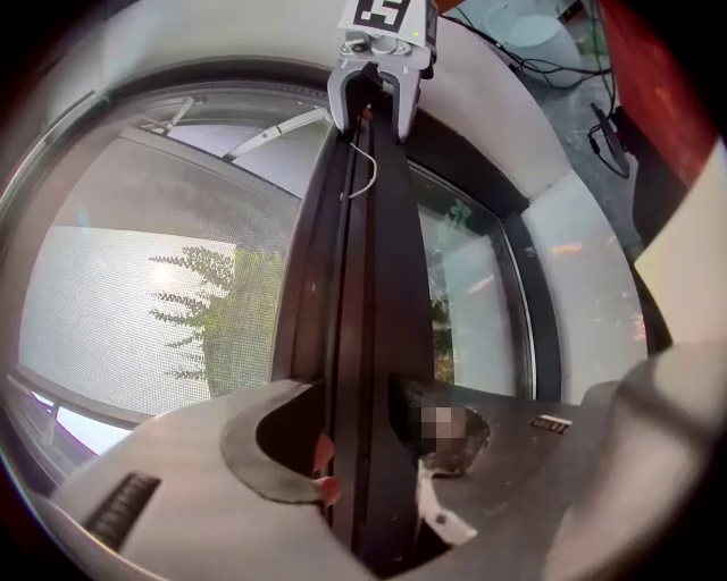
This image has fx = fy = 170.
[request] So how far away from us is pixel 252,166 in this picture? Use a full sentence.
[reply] Along the camera's viewing axis, pixel 252,166 is 15.2 in out.
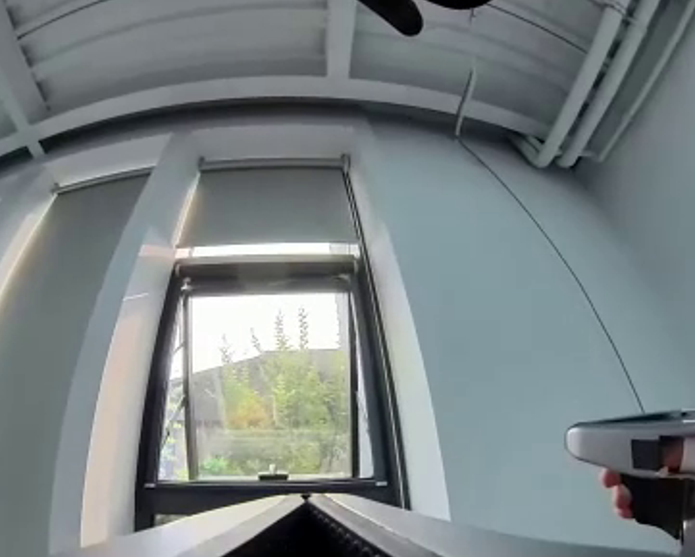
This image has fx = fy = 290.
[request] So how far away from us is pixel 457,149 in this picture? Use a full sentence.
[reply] Along the camera's viewing axis, pixel 457,149 is 59.2 in out.
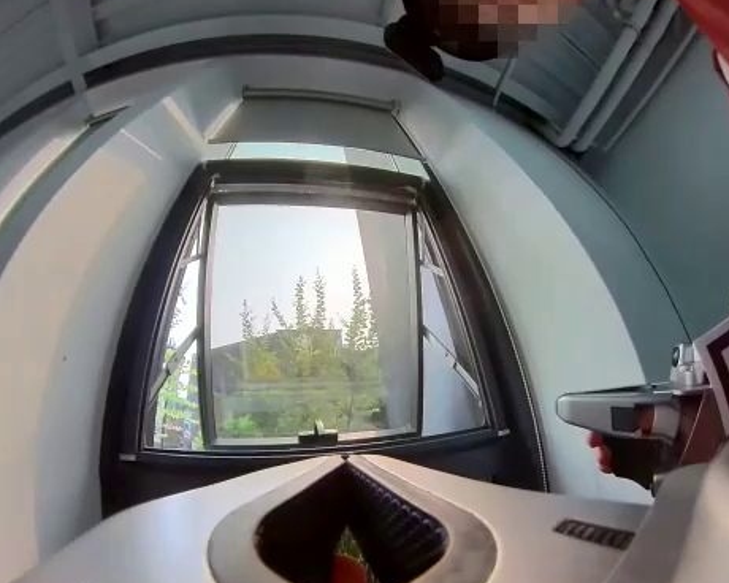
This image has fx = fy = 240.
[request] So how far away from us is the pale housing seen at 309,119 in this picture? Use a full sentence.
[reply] Along the camera's viewing axis, the pale housing seen at 309,119 is 34.5 in out.
